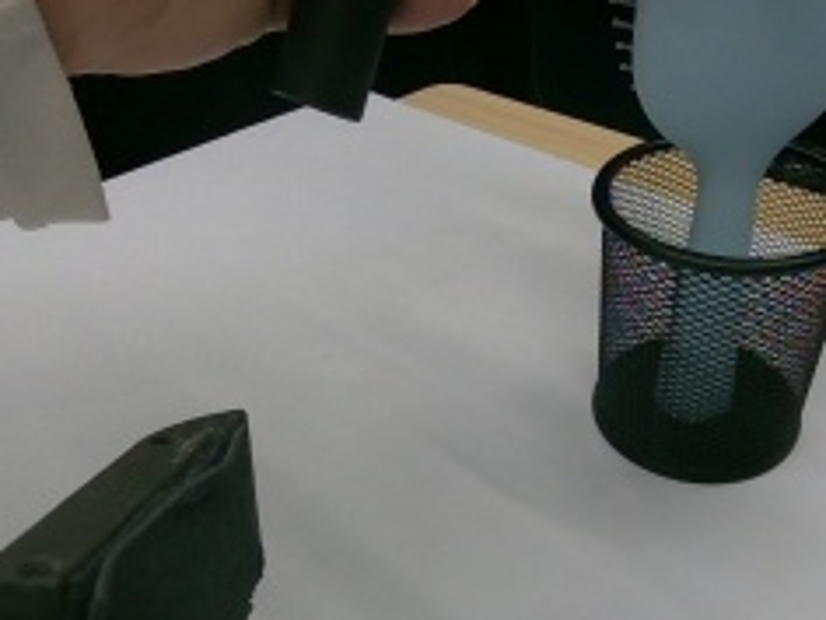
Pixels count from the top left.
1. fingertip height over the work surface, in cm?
roughly 13.4 cm
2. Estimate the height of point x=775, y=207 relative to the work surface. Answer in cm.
roughly 7.7 cm
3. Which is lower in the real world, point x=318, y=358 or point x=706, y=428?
point x=318, y=358
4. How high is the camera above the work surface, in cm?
roughly 21.4 cm
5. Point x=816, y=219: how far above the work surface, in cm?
roughly 8.0 cm
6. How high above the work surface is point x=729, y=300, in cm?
roughly 8.2 cm
